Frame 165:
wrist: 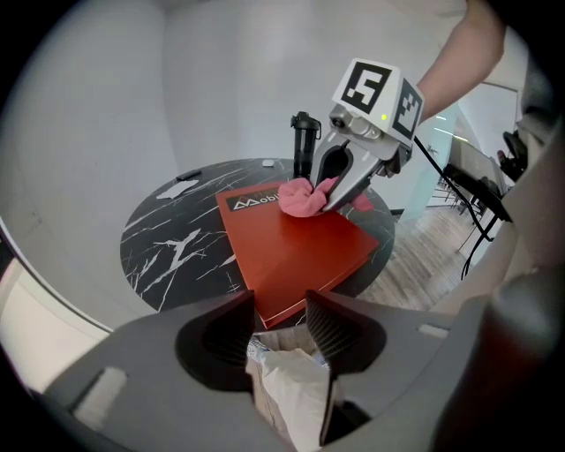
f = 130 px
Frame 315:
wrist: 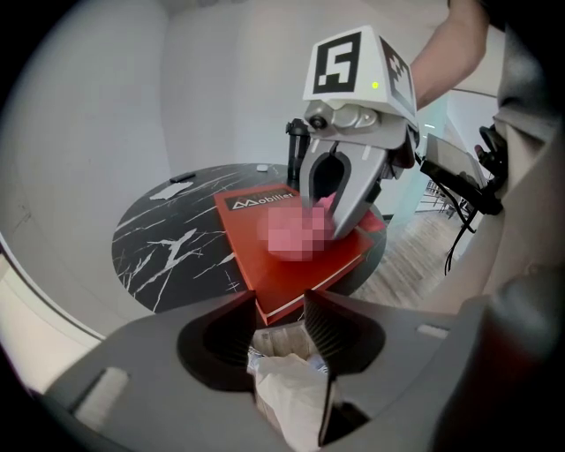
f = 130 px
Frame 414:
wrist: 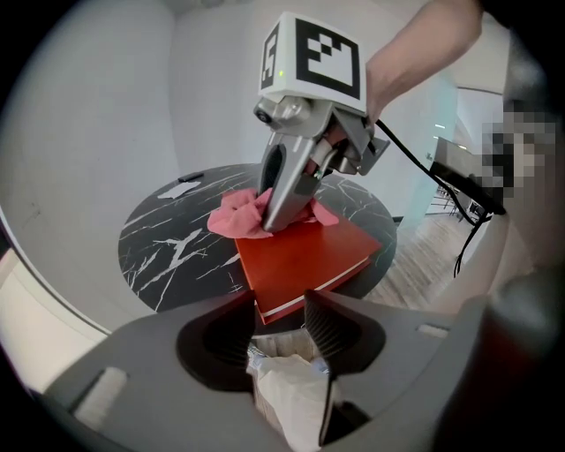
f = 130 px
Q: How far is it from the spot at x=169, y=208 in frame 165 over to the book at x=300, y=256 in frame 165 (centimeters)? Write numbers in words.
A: Thirty-five centimetres.
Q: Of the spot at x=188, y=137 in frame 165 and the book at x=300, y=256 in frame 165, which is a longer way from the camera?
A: The spot at x=188, y=137 in frame 165.
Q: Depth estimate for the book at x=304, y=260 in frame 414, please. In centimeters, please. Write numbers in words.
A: Thirteen centimetres.
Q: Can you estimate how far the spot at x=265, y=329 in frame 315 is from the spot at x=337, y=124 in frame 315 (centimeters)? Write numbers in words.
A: Twenty-one centimetres.
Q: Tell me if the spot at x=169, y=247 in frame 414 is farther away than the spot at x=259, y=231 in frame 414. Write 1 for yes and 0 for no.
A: 1
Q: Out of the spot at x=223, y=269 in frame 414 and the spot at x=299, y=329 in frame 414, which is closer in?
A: The spot at x=299, y=329 in frame 414.
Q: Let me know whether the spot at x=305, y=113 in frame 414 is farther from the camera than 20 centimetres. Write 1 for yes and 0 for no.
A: 0
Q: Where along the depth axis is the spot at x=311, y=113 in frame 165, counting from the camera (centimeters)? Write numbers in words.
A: Seventy-five centimetres.
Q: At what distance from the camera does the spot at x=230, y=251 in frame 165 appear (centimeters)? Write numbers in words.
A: Nineteen centimetres.
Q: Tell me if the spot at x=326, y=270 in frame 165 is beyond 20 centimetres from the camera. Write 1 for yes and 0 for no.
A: 0
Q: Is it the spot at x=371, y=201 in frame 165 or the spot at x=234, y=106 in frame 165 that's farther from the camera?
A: The spot at x=234, y=106 in frame 165.
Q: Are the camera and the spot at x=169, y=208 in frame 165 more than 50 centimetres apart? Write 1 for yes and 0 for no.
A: 0
